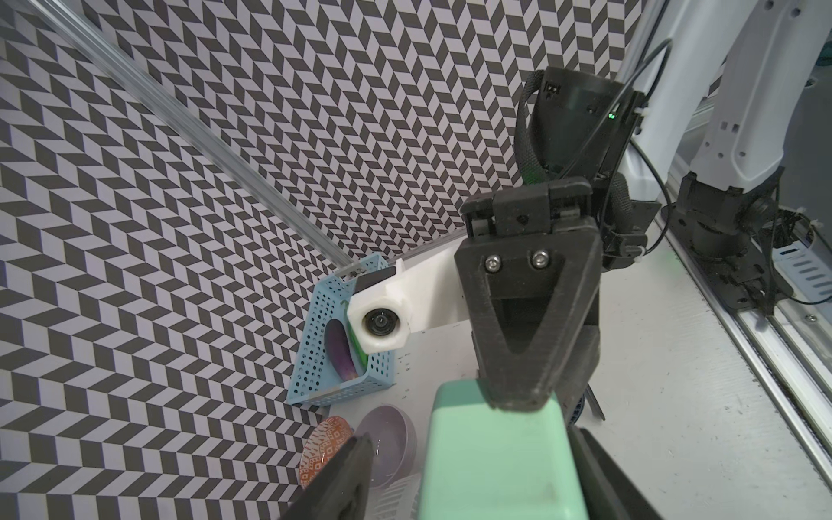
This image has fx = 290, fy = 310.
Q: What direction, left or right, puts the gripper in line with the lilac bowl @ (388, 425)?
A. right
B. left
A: B. left
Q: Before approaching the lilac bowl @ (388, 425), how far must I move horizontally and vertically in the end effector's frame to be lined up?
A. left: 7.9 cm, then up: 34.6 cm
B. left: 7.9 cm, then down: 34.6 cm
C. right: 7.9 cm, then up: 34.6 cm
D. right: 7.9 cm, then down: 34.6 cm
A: B. left: 7.9 cm, then down: 34.6 cm
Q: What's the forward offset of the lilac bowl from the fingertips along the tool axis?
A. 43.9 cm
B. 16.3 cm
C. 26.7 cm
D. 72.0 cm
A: C. 26.7 cm
